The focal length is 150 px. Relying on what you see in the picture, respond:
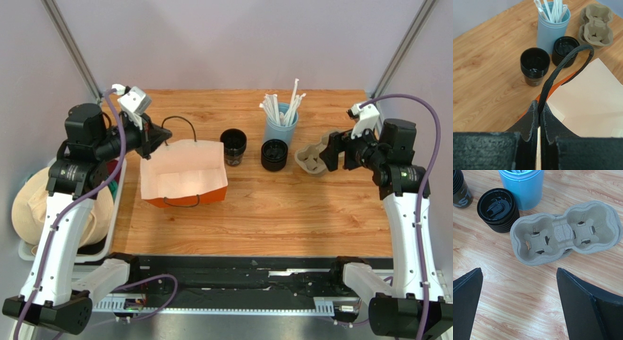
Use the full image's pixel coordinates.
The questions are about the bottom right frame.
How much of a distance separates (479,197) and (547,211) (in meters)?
0.208

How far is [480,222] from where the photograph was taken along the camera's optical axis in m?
0.424

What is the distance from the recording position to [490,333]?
0.380 meters

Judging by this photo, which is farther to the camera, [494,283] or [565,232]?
[494,283]

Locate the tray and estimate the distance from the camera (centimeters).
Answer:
[564, 231], 31.5 centimeters

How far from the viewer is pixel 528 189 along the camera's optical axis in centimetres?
33.7

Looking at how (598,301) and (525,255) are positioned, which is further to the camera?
(525,255)

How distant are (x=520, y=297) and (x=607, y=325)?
1.140 ft

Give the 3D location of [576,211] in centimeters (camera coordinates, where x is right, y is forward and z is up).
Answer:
(7.9, 32.6, 9.0)

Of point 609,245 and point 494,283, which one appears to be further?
point 494,283

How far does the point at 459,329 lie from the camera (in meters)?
0.089

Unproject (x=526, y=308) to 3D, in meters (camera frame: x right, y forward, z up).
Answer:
(-0.032, 0.393, -0.137)

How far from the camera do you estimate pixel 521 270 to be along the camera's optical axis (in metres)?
0.408

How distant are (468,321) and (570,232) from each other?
0.846ft

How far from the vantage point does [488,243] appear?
1.362 ft

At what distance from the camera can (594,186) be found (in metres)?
0.454

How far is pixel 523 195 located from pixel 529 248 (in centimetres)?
12.7

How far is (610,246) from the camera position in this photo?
1.023 feet
